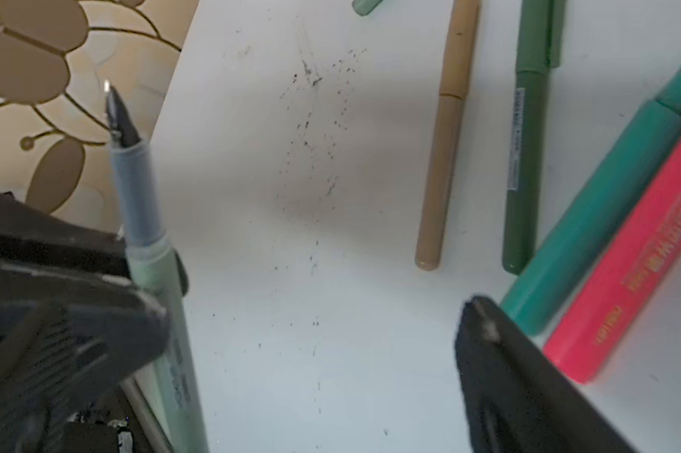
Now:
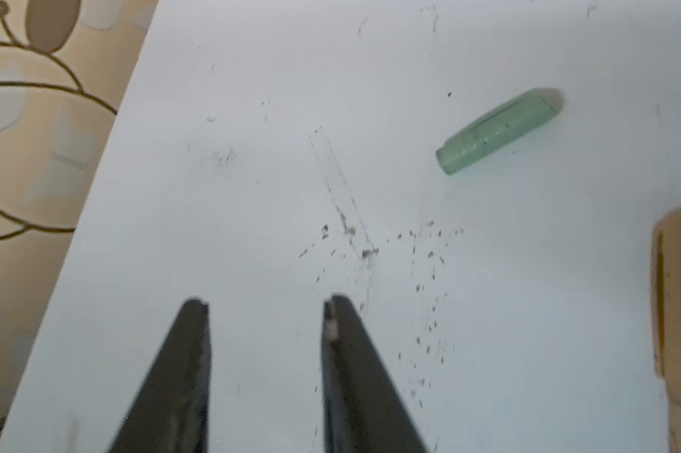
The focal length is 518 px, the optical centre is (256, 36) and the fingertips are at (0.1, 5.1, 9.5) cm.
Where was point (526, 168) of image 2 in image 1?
[403, 0]
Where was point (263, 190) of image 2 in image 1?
[263, 65]
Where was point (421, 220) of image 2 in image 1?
[345, 51]
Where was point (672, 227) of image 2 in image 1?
[457, 4]
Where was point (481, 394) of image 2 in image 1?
[362, 139]
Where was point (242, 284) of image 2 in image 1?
[247, 127]
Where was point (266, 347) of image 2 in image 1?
[256, 159]
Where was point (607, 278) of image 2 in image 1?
[433, 53]
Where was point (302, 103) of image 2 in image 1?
[290, 1]
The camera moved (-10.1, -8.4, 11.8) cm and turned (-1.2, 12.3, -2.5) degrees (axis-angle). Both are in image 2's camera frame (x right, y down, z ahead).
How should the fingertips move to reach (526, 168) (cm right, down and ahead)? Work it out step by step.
In image 1: (403, 0)
Lens distortion: small
With the camera's turn undone = (403, 0) rotated by (1.2, -12.3, 2.5) degrees = (290, -6)
Parallax in x = 290 − 526 = -236 px
Pixels from centre = 290 − 256 = 34 px
Depth = (focal length × move right − pixels from centre × move ahead) / parallax = (518 × (-10.1) − 34 × 11.8) / (-236) = (-5231.8 − 401.2) / (-236) = -5633 / (-236) = 23.9 cm
Right of the camera ≈ 12.4 cm
Down from the camera ≈ 5.7 cm
From the fingertips = (right, down, depth) − fingertips = (12.4, 5.7, 23.9) − (0.1, 5.1, 9.5) = (12.3, 0.6, 14.4) cm
Between the fingers? no
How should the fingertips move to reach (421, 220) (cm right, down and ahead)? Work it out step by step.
In image 1: (345, 51)
Lens distortion: small
With the camera's turn undone = (345, 51) rotated by (1.2, -12.3, 2.5) degrees = (232, 41)
Parallax in x = 232 − 421 = -189 px
Pixels from centre = 232 − 256 = -24 px
Depth = (focal length × move right − pixels from centre × move ahead) / parallax = (518 × (-10.1) − (-24) × 11.8) / (-189) = (-5231.8 − (-283.2)) / (-189) = -4948.6 / (-189) = 26.2 cm
Right of the camera ≈ 8.3 cm
Down from the camera ≈ 8.7 cm
From the fingertips = (right, down, depth) − fingertips = (8.3, 8.7, 26.2) − (0.1, 5.1, 9.5) = (8.2, 3.6, 16.7) cm
Between the fingers? no
